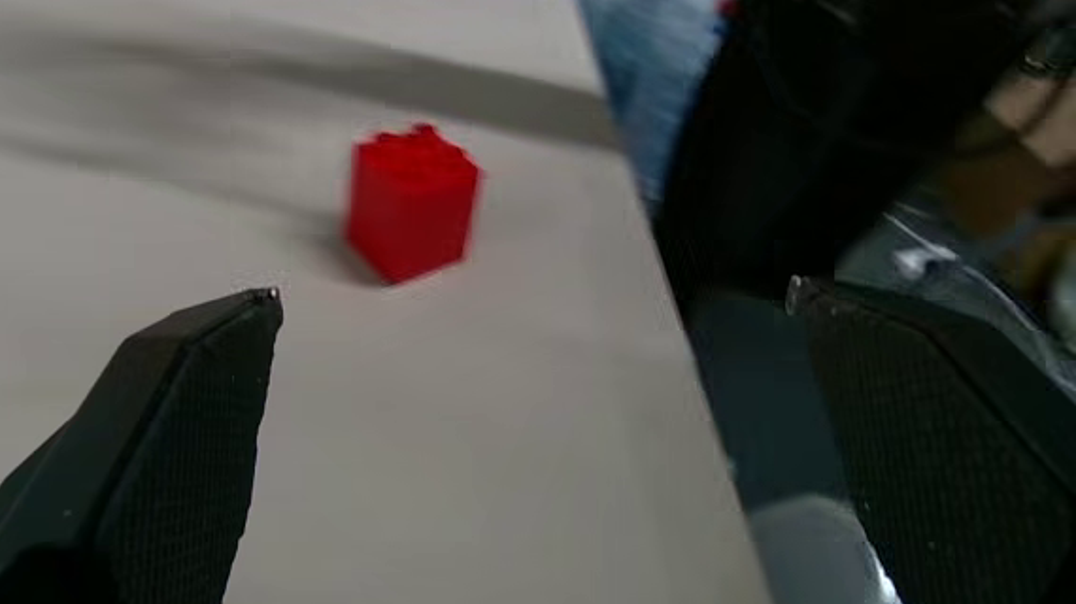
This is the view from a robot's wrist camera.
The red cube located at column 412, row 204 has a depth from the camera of 224 mm.
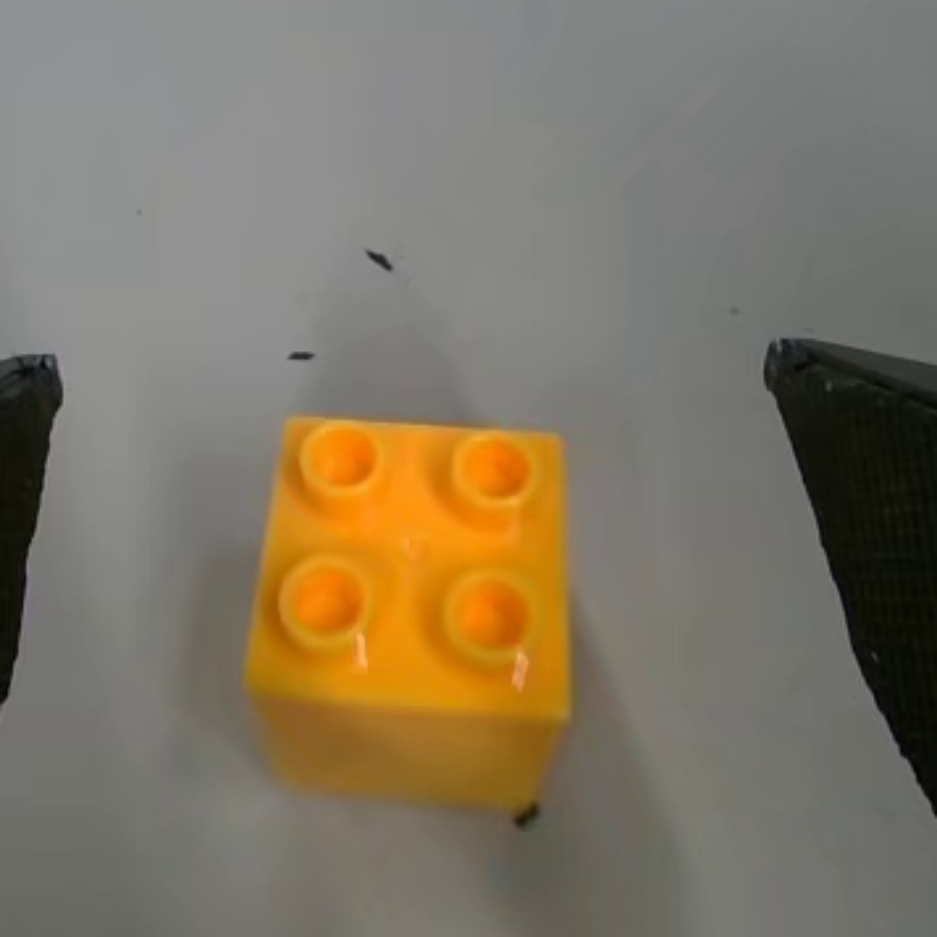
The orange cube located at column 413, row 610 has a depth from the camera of 112 mm.
